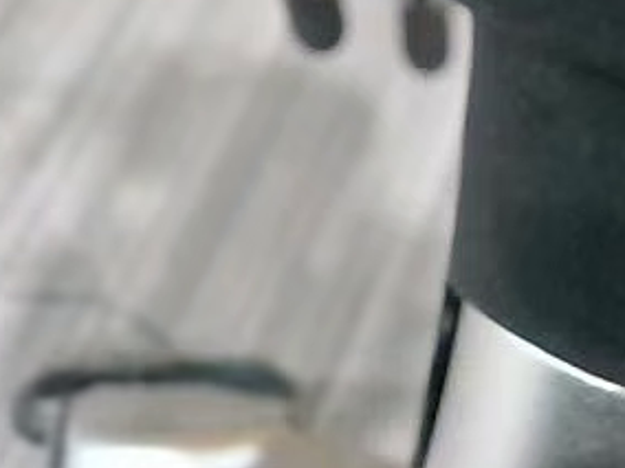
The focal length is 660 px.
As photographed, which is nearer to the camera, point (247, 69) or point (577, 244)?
point (577, 244)

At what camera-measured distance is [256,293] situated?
0.587 meters

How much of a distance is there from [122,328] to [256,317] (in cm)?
10.2

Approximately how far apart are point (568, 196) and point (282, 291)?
20.73 inches

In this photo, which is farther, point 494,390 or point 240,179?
point 240,179

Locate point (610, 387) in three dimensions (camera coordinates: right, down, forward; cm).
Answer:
(3.3, 1.7, 7.0)

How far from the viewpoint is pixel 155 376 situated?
57.3 centimetres

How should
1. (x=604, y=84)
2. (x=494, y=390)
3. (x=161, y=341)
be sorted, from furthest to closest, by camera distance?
(x=161, y=341) → (x=494, y=390) → (x=604, y=84)

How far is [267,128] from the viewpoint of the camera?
0.605 metres

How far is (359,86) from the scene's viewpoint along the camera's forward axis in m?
0.619

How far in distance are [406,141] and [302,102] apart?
0.333 ft

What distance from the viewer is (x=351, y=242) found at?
0.601 m

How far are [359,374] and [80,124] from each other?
31.3 cm

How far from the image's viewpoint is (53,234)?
1.899 feet

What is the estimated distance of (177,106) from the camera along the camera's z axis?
1.969 ft

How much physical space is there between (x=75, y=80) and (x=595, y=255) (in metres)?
0.586

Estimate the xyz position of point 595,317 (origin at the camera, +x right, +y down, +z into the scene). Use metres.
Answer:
(0.031, 0.009, 0.070)

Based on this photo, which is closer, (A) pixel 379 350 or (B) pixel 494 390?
(B) pixel 494 390

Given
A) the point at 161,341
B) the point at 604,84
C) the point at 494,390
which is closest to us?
the point at 604,84

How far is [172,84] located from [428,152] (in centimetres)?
23.3

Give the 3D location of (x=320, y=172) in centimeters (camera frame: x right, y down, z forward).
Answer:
(0.8, -5.5, 60.6)

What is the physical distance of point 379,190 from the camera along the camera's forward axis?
2.000ft

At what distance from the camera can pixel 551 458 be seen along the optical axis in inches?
3.10
